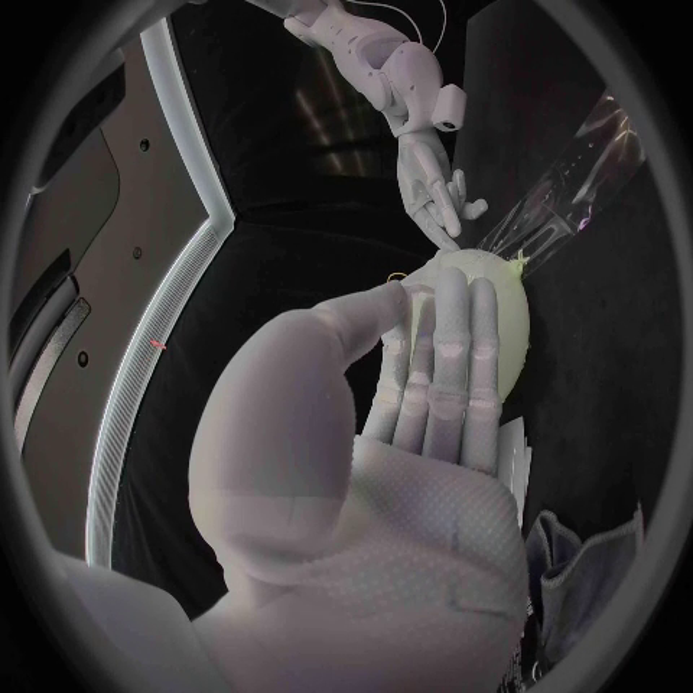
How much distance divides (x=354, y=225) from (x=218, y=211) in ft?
3.855

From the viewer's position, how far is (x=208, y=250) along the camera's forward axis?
1.340m

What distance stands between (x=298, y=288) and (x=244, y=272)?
47.9 cm

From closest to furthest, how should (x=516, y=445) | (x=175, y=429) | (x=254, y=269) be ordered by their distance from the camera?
1. (x=516, y=445)
2. (x=175, y=429)
3. (x=254, y=269)

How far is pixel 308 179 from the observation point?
116.2cm

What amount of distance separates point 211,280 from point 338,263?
3.299 ft

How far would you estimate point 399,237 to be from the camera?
1.111 meters

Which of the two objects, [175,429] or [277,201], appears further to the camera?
[277,201]

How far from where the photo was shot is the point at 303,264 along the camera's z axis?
1.154m

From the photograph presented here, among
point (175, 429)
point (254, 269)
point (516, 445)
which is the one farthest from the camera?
point (254, 269)

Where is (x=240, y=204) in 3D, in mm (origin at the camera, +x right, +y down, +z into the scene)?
(-940, -1015, 1396)

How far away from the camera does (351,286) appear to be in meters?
1.040

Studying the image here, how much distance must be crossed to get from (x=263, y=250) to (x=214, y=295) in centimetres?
44.0

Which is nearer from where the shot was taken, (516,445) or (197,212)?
(516,445)

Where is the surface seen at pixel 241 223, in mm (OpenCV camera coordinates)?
(-966, -919, 1504)

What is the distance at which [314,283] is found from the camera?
3.558ft

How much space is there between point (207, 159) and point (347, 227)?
1198 mm

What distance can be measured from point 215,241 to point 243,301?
2.432 feet

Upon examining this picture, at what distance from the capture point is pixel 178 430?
85.2cm

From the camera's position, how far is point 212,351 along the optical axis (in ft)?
3.333

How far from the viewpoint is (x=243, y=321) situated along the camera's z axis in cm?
106.3

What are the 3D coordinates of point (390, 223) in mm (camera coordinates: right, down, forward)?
(275, -645, 1145)

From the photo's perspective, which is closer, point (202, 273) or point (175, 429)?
point (175, 429)
